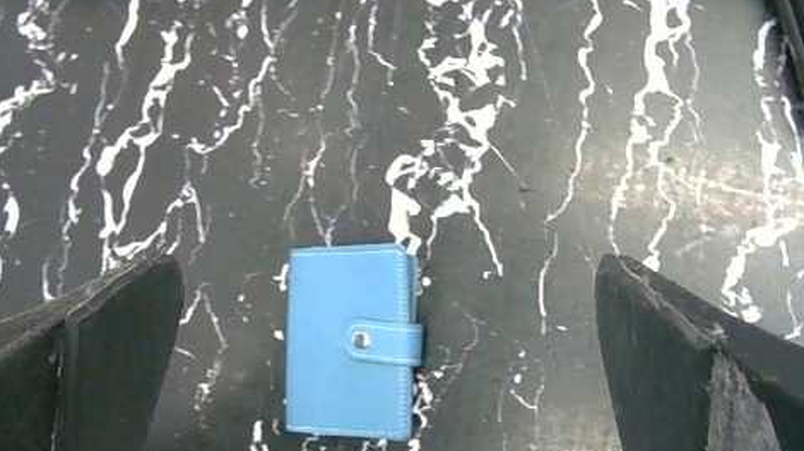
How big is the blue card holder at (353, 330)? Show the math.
True size ≈ 10.3 cm
Opposite edges: (354, 246), (354, 436)
Apparent size = 436 − 246 = 190 px
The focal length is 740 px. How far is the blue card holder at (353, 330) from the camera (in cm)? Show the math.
Depth = focal length × true size / apparent size = 740 × 10.3 / 190 = 40.1 cm
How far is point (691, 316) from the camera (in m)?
0.105
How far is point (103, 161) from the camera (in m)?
0.507
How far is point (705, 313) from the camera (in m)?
0.108
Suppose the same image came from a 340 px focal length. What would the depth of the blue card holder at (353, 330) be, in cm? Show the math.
Depth = focal length × true size / apparent size = 340 × 10.3 / 190 = 18.4 cm
